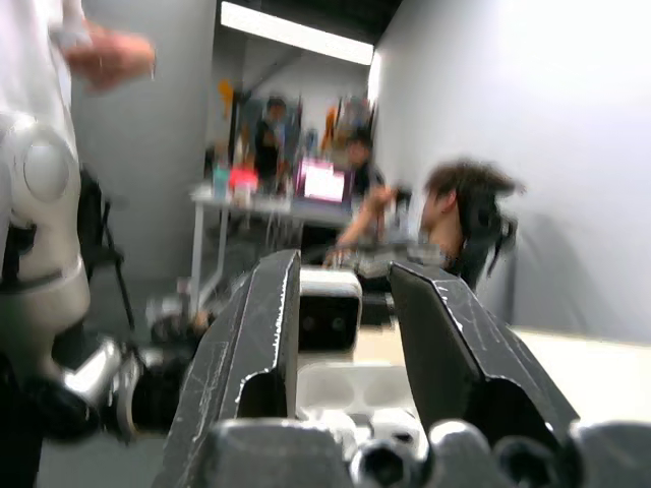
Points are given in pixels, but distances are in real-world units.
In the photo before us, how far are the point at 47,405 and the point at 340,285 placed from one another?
227 mm

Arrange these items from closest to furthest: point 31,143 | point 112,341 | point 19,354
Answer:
point 31,143 → point 19,354 → point 112,341

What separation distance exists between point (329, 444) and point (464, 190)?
3.796ft

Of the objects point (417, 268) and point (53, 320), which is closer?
point (417, 268)

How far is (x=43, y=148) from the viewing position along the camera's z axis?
9.17 inches

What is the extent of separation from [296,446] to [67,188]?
26.9 centimetres

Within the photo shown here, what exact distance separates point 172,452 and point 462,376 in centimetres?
4.4

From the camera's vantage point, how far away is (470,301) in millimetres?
72

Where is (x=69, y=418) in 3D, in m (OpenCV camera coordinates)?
(-0.178, 0.124, 0.280)

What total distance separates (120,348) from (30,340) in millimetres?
70

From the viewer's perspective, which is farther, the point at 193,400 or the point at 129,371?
the point at 129,371

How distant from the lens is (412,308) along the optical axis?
86 millimetres

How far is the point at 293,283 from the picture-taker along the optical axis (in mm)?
77

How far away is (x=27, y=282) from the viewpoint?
0.254m

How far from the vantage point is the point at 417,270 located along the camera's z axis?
0.085 metres

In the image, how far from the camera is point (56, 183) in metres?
0.241

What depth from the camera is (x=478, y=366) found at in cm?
6.1

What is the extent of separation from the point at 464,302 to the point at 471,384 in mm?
16

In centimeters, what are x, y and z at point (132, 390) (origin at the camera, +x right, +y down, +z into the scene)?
(-13.8, 10.9, 29.2)

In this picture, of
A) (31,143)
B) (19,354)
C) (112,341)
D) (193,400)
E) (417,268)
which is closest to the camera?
(193,400)

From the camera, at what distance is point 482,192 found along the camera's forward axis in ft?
3.707

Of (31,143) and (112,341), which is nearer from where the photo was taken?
(31,143)

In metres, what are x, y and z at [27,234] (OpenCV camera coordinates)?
(-0.177, -0.005, 0.240)
